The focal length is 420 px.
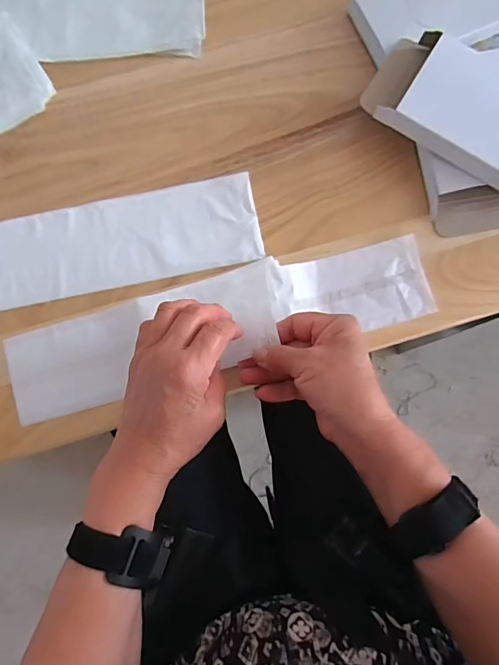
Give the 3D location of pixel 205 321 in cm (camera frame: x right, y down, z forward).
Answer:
(-3.2, -0.6, 31.1)

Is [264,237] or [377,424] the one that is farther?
[264,237]

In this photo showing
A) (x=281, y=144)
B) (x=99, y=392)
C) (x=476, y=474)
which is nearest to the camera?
(x=99, y=392)

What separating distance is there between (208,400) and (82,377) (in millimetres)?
142

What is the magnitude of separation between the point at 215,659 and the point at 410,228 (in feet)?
1.255

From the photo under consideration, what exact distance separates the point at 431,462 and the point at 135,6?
48.2 centimetres

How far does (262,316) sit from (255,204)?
116 mm

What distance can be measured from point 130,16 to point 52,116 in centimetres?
12.0

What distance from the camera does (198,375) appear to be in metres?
0.280

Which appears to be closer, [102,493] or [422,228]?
[102,493]

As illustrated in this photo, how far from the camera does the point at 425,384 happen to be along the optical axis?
904 mm

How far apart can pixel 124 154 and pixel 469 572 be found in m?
0.439

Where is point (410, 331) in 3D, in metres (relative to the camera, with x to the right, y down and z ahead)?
(0.142, 0.002, 0.380)

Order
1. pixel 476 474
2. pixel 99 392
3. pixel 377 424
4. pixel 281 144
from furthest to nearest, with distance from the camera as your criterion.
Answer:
1. pixel 476 474
2. pixel 281 144
3. pixel 99 392
4. pixel 377 424

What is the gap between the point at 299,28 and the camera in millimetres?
440

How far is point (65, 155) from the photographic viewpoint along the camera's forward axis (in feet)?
1.391

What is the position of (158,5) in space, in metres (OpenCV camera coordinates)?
(-0.087, -0.307, 0.436)

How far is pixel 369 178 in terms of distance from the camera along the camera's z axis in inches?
16.21

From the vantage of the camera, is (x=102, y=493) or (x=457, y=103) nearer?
(x=102, y=493)

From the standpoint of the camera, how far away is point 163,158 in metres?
0.423

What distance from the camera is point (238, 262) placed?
15.42 inches

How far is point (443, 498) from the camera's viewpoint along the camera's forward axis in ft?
0.802

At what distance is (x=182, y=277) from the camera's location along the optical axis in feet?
1.290
